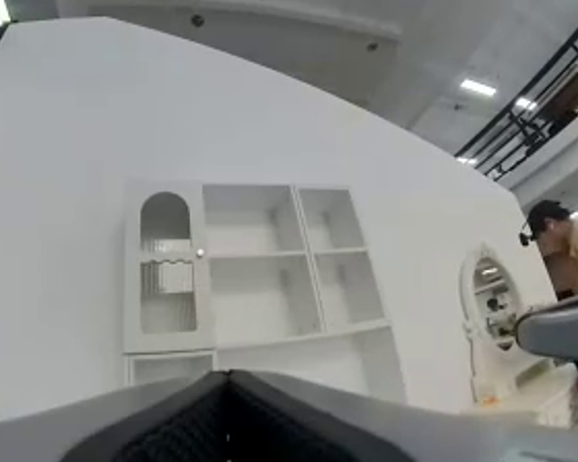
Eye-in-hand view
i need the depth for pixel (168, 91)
1.70 m
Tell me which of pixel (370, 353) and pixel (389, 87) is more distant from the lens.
pixel (389, 87)
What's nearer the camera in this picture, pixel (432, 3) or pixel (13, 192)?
pixel (13, 192)
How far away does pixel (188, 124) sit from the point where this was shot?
1.63 m
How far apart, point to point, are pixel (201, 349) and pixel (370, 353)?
0.77 m
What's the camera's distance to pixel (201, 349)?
0.93 m
